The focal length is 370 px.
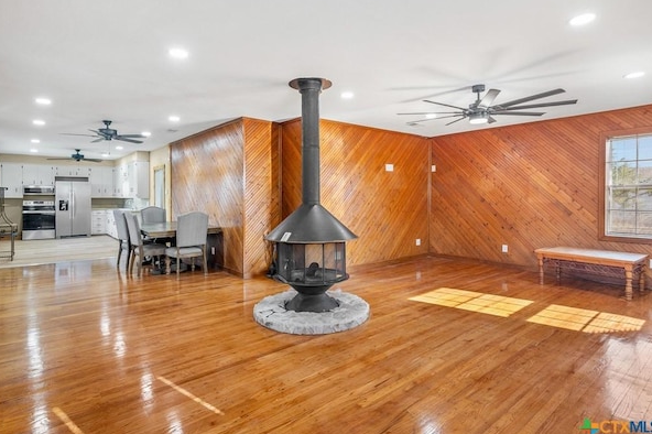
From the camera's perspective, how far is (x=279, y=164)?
6.11 meters

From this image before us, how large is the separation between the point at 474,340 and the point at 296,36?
2941mm

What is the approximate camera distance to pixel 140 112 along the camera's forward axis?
538cm

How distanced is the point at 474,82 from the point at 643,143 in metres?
3.10

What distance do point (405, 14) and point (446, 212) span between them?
541 cm

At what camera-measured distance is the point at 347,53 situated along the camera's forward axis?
10.5 feet

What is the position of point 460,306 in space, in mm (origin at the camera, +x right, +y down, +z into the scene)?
(1538, 1024, 4194)

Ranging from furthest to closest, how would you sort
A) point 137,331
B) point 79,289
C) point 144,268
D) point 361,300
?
point 144,268, point 79,289, point 361,300, point 137,331

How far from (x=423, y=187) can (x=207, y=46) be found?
5514 millimetres

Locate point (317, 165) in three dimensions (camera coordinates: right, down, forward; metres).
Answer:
(-0.09, -0.56, 4.01)

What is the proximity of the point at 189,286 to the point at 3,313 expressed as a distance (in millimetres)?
1973

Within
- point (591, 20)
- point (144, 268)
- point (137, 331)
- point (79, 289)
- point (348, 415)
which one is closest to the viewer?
point (348, 415)

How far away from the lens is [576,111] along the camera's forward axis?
5.40m

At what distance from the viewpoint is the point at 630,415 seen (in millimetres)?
2101

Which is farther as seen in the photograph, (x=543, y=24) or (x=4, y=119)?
(x=4, y=119)

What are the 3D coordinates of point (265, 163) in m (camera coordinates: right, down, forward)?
(-0.97, -0.87, 5.91)

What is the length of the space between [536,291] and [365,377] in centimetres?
343

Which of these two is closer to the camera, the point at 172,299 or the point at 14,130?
the point at 172,299

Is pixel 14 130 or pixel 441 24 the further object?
pixel 14 130

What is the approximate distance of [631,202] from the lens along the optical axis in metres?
5.31

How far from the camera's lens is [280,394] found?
232cm

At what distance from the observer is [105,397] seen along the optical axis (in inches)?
89.3

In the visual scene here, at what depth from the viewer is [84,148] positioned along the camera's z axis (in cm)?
908
